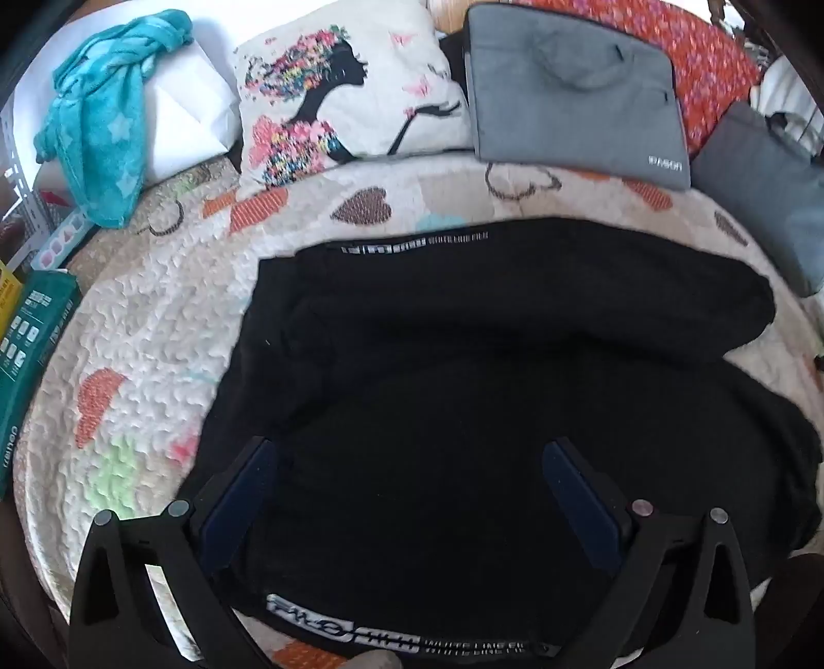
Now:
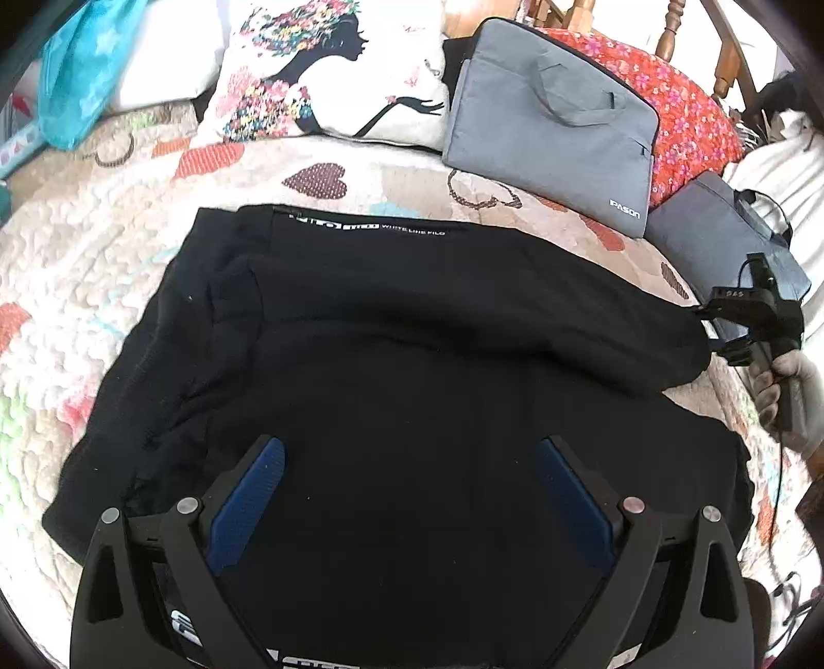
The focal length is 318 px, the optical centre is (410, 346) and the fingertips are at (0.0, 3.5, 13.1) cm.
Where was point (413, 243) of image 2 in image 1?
[458, 252]
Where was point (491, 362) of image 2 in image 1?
[540, 359]
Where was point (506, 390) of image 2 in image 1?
[556, 386]
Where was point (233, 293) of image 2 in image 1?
[302, 334]
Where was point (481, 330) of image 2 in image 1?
[524, 328]
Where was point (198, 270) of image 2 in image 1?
[269, 318]
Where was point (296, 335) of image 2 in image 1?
[362, 361]
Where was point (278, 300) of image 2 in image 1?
[343, 333]
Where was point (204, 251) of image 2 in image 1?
[272, 300]
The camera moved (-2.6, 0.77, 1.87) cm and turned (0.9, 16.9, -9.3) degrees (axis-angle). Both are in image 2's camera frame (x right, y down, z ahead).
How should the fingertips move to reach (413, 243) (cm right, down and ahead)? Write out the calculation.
Match in image 1: (458, 252)
Lens distortion: too large to triangulate
Depth by eye ≈ 24.0 cm
Right of the camera ≈ 0.2 cm
Down from the camera ≈ -8.1 cm
From the fingertips = (right, down, depth) - fingertips = (0.2, -8.1, 24.0) - (0.0, 3.5, 13.1) = (0.2, -11.6, 10.9) cm
Is that point where the fingertips would close? no
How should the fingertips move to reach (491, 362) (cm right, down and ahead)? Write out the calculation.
Match in image 1: (540, 359)
Lens distortion: too large to triangulate
Depth by eye ≈ 17.3 cm
Right of the camera = (x - centre x) · depth / focal length = (491 - 410) · 17.3 / 318 = 4.4 cm
Down from the camera = (y - centre y) · depth / focal length = (362 - 346) · 17.3 / 318 = 0.9 cm
From the fingertips = (right, down, depth) - fingertips = (4.4, 0.9, 17.3) - (0.0, 3.5, 13.1) = (4.4, -2.6, 4.2) cm
Is that point where the fingertips would close? no
